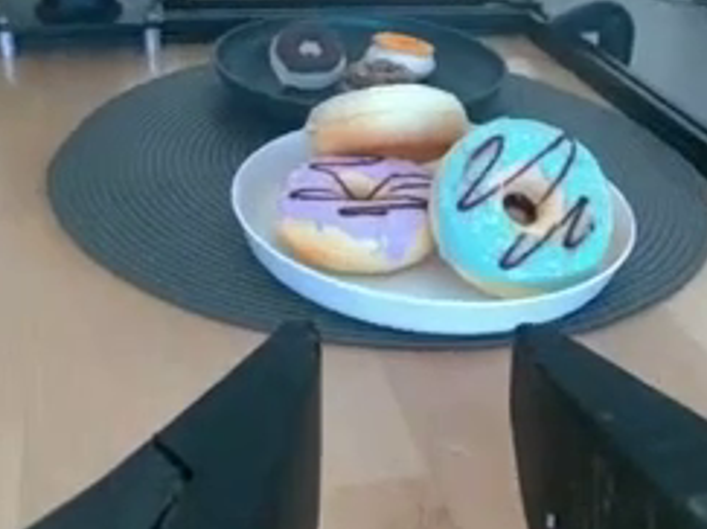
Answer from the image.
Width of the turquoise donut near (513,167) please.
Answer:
About 8.0 cm, judging by the image.
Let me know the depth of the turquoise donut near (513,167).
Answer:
Depth: 41.8 cm.
